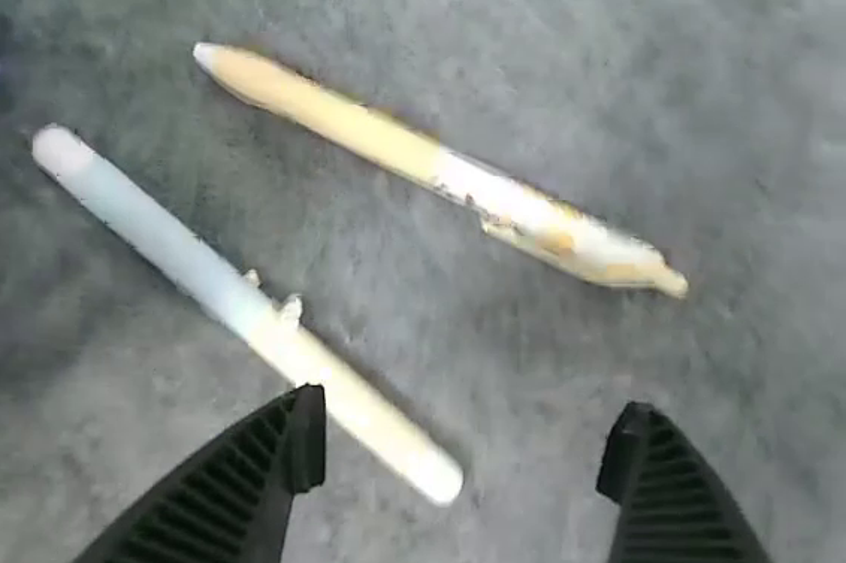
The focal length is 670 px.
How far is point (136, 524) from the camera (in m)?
0.091
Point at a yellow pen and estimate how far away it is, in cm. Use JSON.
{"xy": [443, 168], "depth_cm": 18.7}
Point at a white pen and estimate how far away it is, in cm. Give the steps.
Position in the image: (233, 303)
Opposite edges: (45, 127), (462, 483)
Apparent span = √((462 - 45)² + (483 - 127)²) = 548 px
Actual span ≈ 15.1 cm
Depth = focal length · actual span / apparent span = 670 · 15.1 / 548 = 18.5 cm
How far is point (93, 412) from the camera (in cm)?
18.6
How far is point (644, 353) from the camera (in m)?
0.195
